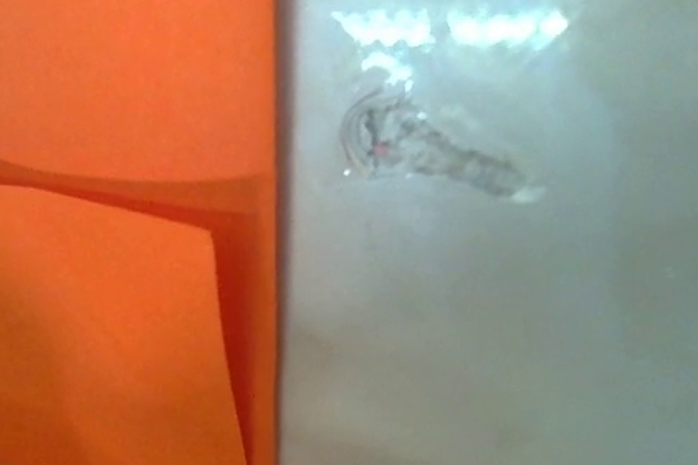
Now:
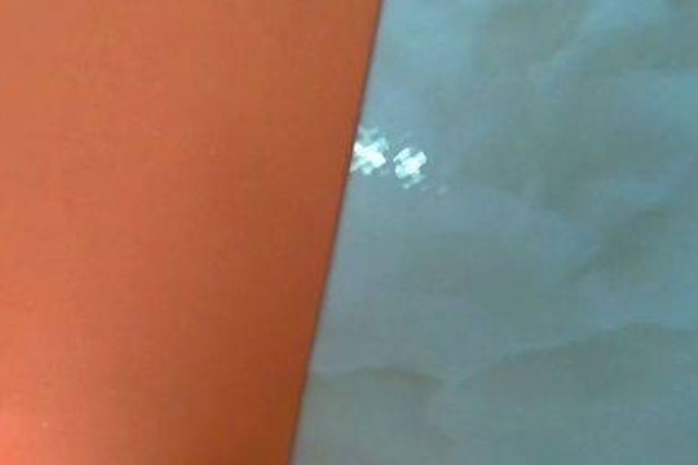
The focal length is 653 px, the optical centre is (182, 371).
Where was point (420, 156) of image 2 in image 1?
out of view
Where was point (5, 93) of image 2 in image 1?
out of view
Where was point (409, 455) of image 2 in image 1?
out of view
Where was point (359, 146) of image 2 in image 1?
out of view
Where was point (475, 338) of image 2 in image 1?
out of view
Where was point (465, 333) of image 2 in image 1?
out of view
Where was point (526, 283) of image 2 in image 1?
out of view
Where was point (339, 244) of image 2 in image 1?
out of view
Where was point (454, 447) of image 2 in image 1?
out of view
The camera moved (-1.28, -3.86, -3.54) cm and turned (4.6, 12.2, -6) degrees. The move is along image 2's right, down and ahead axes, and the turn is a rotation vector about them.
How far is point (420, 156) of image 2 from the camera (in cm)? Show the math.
Match in image 1: out of view, so can't triangulate
Depth: about 6.8 cm
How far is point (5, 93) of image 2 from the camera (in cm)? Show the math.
Match in image 1: out of view, so can't triangulate
Depth: about 8.7 cm
